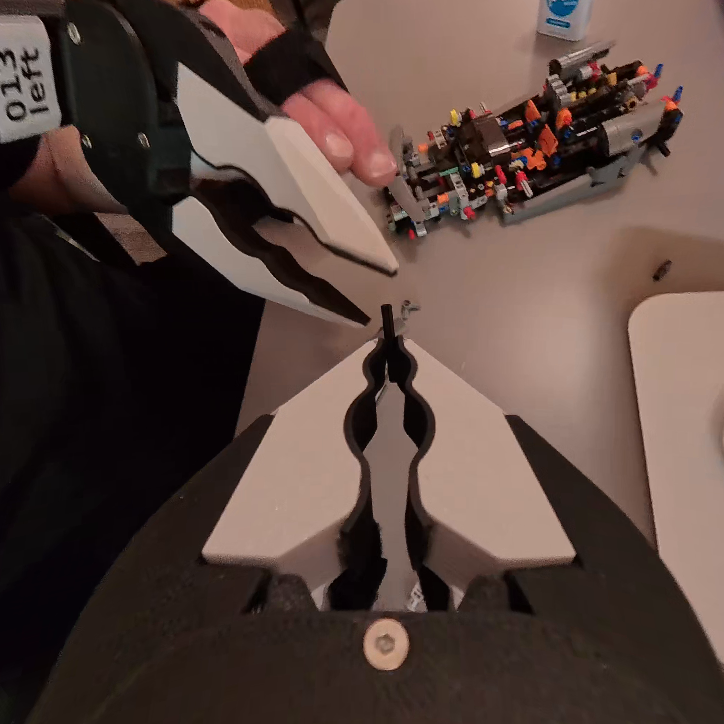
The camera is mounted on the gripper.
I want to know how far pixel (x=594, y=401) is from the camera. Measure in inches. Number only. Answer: 10.1
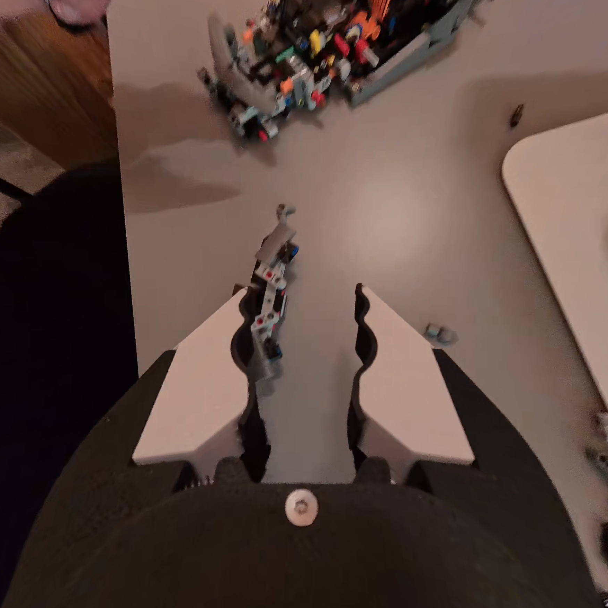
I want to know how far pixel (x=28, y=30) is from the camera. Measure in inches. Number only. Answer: 15.1
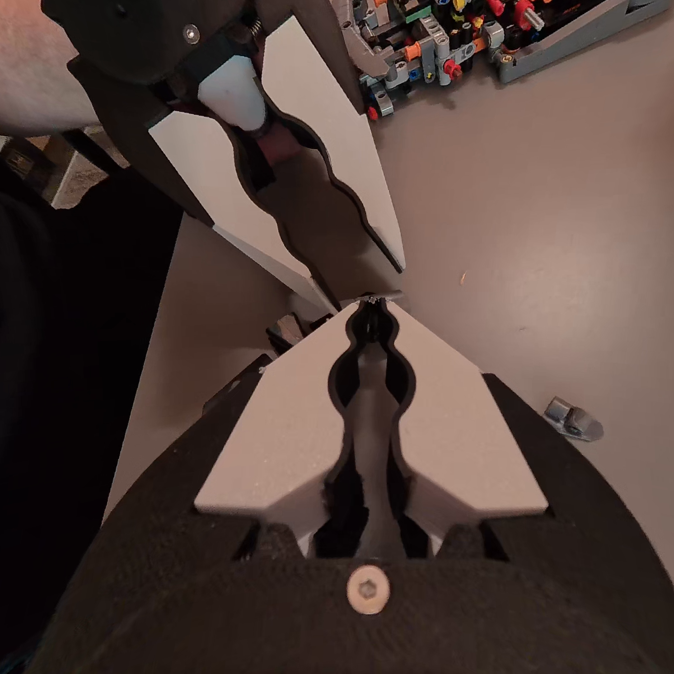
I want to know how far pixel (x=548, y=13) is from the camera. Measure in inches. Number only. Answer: 8.2
